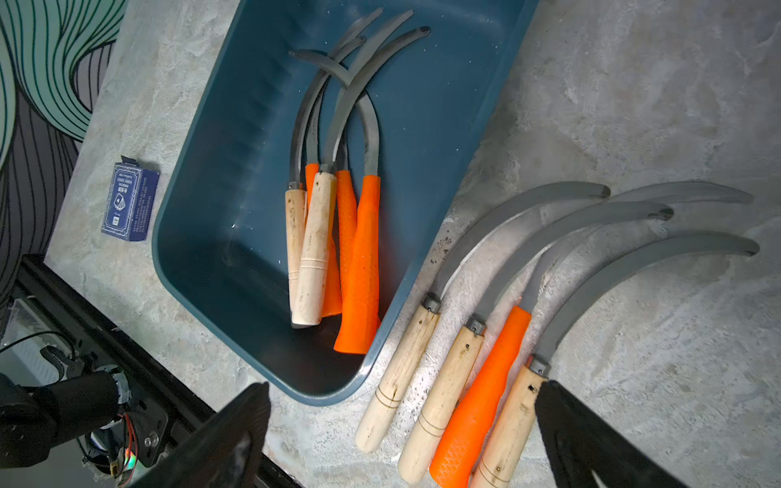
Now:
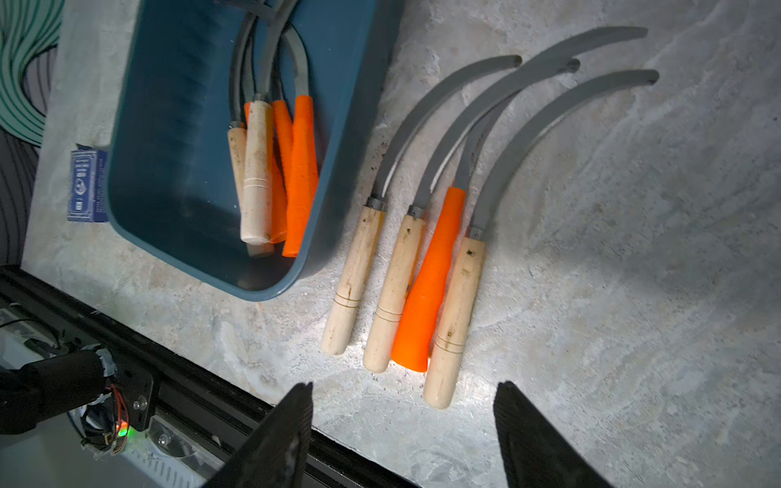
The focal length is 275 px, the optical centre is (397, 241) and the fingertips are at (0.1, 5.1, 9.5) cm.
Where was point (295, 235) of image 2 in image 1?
[350, 333]
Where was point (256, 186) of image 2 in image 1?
[314, 267]
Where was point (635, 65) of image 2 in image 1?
[735, 230]
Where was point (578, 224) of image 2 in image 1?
[648, 380]
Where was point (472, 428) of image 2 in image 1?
out of view
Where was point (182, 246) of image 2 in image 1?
[218, 306]
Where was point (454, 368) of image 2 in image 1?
out of view
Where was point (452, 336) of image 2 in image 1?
[501, 472]
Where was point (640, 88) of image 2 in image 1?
[736, 256]
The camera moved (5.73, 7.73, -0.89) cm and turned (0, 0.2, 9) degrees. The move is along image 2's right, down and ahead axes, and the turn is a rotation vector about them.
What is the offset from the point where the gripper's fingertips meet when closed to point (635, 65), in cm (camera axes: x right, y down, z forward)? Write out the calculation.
Match in image 1: (735, 230)
Lens distortion: small, but non-square pixels can throw off triangulation
Estimated depth ≈ 20.2 cm
Right of the camera ≈ 17.6 cm
Down from the camera ≈ -12.2 cm
Offset = (right, down, depth) - fingertips = (17.6, -12.2, 20.2) - (0.1, 5.1, 9.5) = (17.5, -17.3, 10.7) cm
Would the fingertips close on that exact spot? no
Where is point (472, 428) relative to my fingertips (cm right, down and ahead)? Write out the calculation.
Match in image 1: out of view, so can't triangulate
Estimated depth ≈ 22.7 cm
Right of the camera ≈ 6.2 cm
Down from the camera ≈ 14.4 cm
Offset = (right, down, depth) - fingertips = (6.2, 14.4, 22.7) - (0.1, 5.1, 9.5) = (6.1, 9.3, 13.2) cm
Would the fingertips close on that exact spot? no
